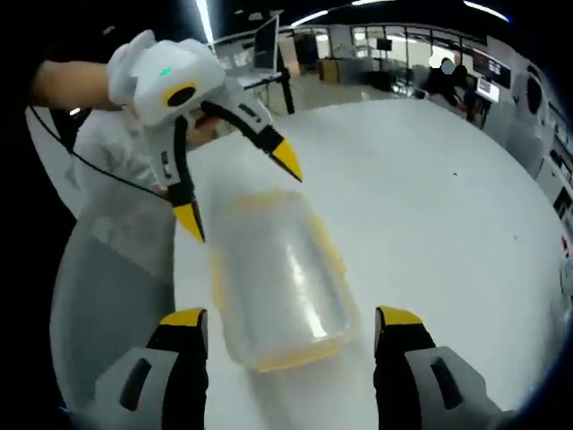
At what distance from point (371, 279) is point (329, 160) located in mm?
254

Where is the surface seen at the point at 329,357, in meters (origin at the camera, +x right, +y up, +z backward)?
(0.042, -0.145, -0.159)

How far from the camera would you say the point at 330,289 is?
0.210m

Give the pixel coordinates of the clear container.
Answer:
[277, 282]

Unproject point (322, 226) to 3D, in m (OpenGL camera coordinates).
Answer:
(0.047, -0.008, -0.270)

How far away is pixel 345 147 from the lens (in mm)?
398

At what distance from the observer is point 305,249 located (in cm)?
25.1

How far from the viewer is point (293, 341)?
0.177m

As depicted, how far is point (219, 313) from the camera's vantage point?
0.681ft

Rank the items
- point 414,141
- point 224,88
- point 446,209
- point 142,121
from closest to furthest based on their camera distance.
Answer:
point 142,121 < point 224,88 < point 446,209 < point 414,141

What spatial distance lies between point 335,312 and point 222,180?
335 mm

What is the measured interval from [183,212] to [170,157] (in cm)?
5.6

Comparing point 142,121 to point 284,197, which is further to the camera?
point 284,197

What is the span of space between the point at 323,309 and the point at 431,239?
0.186 meters

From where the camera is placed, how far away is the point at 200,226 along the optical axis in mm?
179

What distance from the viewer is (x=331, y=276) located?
220 mm

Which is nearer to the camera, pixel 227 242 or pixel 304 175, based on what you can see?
pixel 227 242

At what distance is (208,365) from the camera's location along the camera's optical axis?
163 mm
